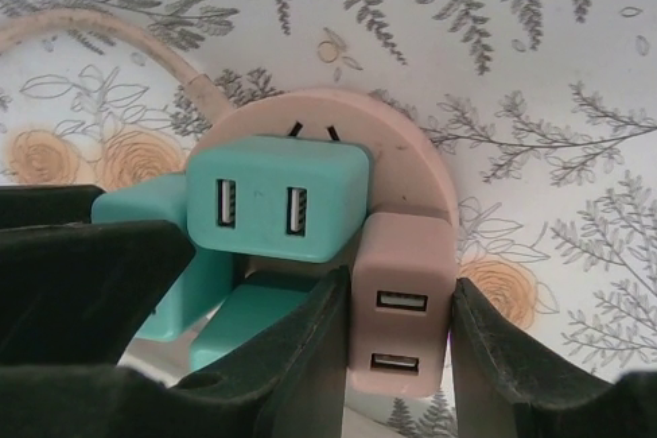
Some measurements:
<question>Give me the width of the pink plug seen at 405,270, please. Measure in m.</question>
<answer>Close to 0.024 m.</answer>
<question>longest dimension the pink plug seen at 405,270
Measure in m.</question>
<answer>0.049 m or so.</answer>
